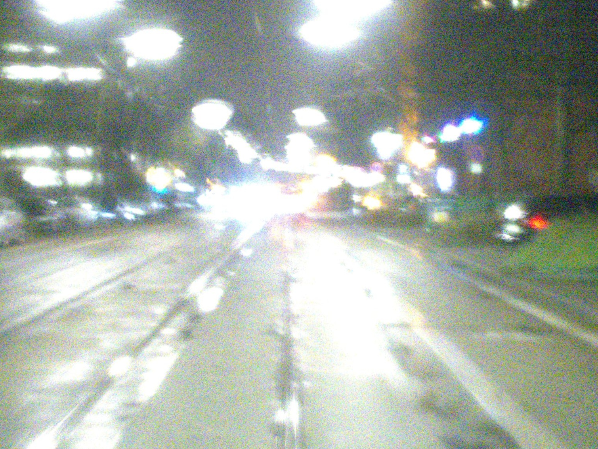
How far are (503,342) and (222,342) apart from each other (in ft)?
9.35

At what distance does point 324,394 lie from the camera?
10.1 metres

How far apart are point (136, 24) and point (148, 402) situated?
181ft

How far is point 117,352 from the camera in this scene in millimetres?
12600

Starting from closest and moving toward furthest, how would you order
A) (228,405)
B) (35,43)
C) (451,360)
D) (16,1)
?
(228,405)
(451,360)
(16,1)
(35,43)

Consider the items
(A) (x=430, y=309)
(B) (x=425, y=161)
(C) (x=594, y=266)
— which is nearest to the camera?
(A) (x=430, y=309)

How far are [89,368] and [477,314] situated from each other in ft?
21.7

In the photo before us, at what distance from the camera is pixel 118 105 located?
6475 cm

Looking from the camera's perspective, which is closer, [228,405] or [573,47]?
[228,405]

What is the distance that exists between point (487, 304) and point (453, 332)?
10.3 feet

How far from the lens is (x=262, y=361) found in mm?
12232

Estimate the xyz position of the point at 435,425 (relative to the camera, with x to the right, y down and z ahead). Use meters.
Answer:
(0.92, 1.34, 9.11)

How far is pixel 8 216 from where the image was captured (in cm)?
3968

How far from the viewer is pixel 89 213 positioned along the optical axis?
59237 millimetres

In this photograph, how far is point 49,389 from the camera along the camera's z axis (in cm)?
1031

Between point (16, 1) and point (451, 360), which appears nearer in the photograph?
point (451, 360)

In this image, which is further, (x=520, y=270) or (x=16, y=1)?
(x=16, y=1)

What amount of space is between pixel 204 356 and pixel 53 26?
33.9m

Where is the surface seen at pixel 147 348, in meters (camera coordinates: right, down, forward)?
(-1.47, 1.18, 13.15)

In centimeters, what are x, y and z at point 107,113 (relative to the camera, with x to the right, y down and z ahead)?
(-911, -524, 6446)

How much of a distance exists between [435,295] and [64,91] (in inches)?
1474

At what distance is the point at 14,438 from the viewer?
831 cm

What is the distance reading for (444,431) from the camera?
8.80m
